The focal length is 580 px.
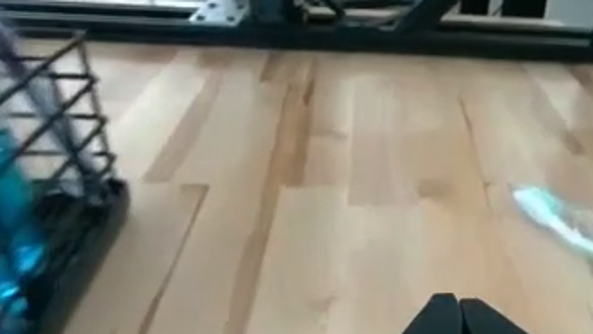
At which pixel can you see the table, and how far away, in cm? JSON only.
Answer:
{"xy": [458, 250], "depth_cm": 31.2}

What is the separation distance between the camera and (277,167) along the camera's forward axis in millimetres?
404

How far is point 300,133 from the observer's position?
0.450m

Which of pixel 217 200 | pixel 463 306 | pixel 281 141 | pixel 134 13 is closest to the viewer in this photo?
pixel 463 306

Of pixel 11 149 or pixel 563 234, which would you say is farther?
pixel 563 234

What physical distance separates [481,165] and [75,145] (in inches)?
10.01

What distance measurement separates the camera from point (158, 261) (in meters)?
0.316

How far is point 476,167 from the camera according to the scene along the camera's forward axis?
397 millimetres

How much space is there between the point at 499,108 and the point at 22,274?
1.255 ft

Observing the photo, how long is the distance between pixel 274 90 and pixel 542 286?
1.031 ft

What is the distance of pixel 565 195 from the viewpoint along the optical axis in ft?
1.177

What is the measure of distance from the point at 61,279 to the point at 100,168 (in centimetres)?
7.2

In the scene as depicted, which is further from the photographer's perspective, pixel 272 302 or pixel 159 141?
pixel 159 141

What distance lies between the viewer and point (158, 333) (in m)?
0.269

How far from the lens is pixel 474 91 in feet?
1.716

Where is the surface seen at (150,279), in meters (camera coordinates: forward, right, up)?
(0.304, -0.071, -0.057)

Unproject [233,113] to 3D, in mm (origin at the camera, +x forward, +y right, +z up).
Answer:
(485, -48, 42)

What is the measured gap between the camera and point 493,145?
1.396 feet
